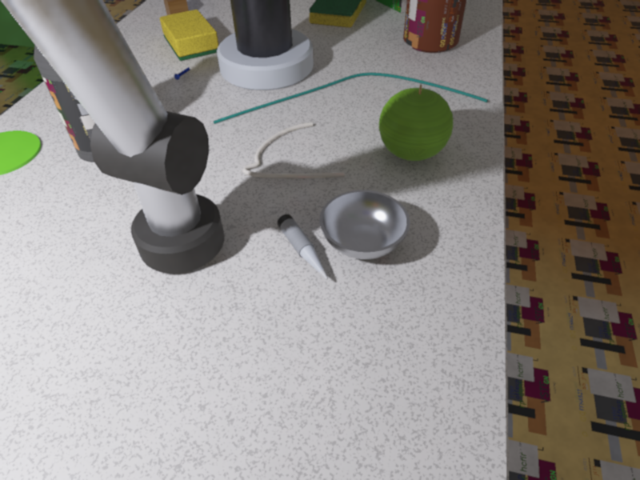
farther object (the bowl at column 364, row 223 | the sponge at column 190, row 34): the sponge
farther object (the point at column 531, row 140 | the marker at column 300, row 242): the point at column 531, row 140
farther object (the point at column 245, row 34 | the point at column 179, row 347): the point at column 245, row 34
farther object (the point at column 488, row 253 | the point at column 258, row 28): the point at column 258, row 28
